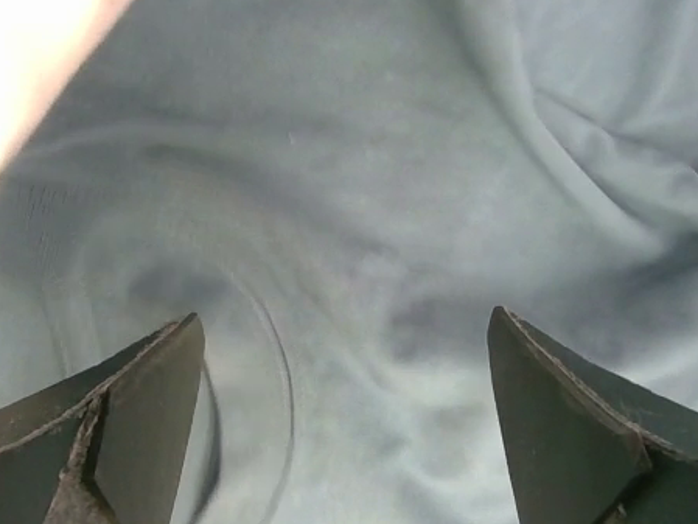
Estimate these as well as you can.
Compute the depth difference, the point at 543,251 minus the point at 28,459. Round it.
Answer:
approximately 17 centimetres
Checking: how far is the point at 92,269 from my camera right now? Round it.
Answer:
approximately 16 centimetres
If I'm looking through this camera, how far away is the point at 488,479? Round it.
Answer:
approximately 28 centimetres
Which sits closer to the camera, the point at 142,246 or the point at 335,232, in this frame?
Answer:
the point at 142,246
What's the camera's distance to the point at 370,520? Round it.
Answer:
approximately 25 centimetres
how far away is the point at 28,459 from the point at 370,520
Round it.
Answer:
approximately 21 centimetres
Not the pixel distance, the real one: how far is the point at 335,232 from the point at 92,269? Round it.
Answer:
approximately 7 centimetres
